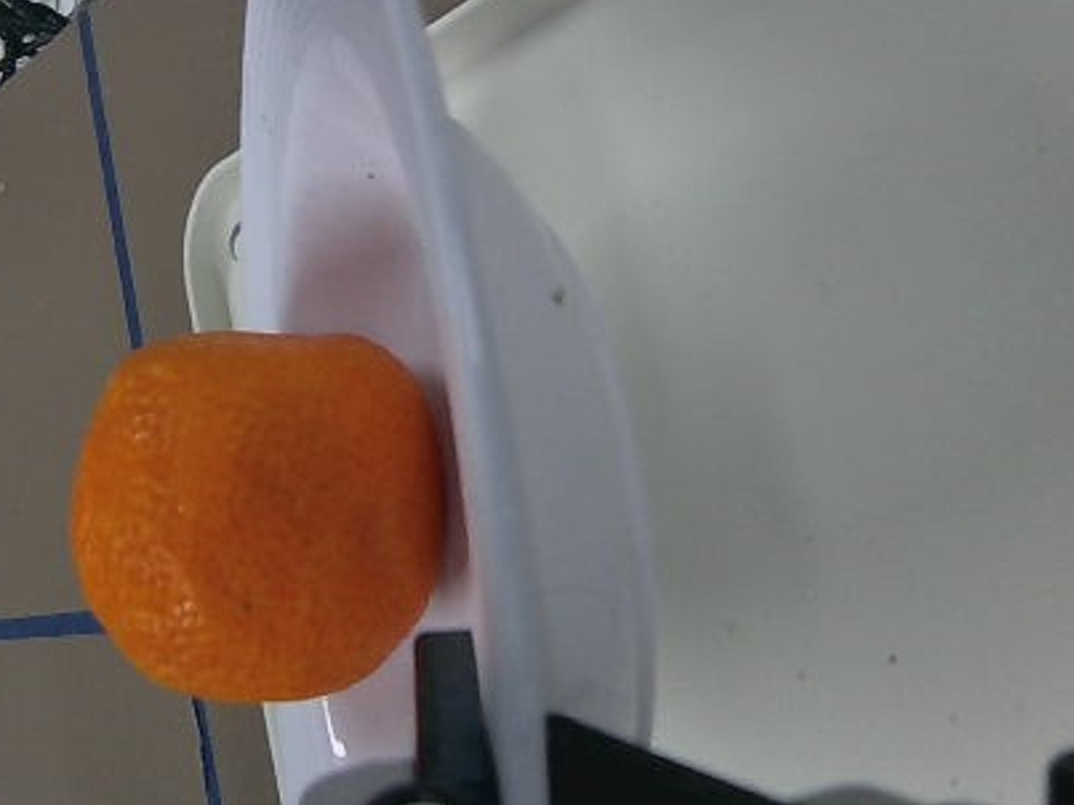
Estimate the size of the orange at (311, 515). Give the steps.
Real size ~ 5.7 cm
Endpoints: (73, 515), (443, 515)
Size in pixels = 443 - 73 = 370 px
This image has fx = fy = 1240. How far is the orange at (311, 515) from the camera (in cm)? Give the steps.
Depth = focal length * real size / size in pixels = 1240 * 5.7 / 370 = 19.1 cm
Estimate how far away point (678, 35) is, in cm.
26.9
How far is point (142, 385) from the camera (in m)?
0.192
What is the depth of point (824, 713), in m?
0.252
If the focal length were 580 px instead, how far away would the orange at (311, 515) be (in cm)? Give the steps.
Depth = focal length * real size / size in pixels = 580 * 5.7 / 370 = 8.9 cm
